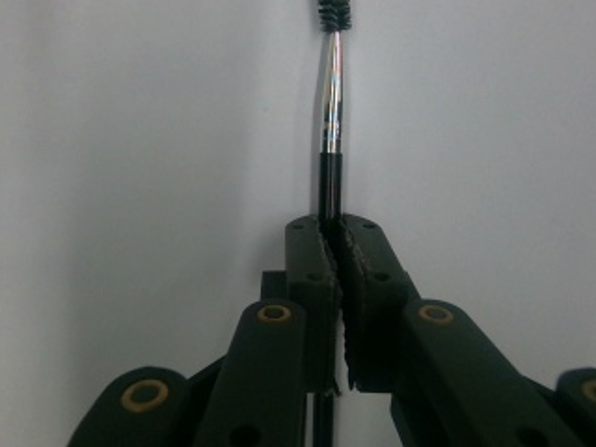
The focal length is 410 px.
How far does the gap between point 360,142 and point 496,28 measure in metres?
0.05

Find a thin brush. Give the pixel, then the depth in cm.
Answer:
[332, 103], 10.8 cm

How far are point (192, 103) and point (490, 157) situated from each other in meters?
0.08

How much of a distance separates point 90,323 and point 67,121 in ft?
0.19

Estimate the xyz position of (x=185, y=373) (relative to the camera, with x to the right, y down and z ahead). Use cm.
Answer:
(-3.4, 4.5, 12.0)

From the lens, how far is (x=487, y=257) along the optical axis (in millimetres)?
115

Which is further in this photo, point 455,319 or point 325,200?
point 325,200

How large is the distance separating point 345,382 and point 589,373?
0.06 metres

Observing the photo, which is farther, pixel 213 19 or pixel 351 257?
pixel 213 19

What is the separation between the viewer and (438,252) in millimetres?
115

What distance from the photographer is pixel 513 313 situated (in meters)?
0.12

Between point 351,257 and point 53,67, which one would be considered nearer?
point 351,257

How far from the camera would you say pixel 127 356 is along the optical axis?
4.70 inches

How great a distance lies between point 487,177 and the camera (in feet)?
0.37

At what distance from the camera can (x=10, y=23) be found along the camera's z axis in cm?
10.7

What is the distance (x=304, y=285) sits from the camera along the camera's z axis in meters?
0.07

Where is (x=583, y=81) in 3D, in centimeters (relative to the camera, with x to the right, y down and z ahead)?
(7.7, -3.8, 10.8)

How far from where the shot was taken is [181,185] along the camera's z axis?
0.11 metres
